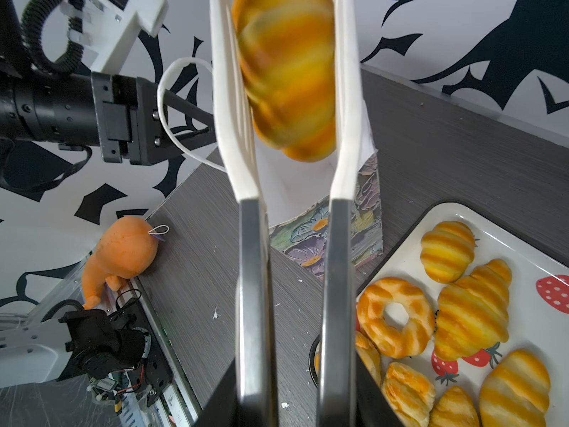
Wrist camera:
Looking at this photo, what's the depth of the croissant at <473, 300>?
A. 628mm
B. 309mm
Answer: B.
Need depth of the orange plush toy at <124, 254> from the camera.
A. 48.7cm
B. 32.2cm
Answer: A.
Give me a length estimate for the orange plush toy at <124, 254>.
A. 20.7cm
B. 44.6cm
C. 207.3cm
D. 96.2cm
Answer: A.
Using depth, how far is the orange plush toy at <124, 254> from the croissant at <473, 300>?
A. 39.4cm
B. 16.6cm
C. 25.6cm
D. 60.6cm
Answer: D.
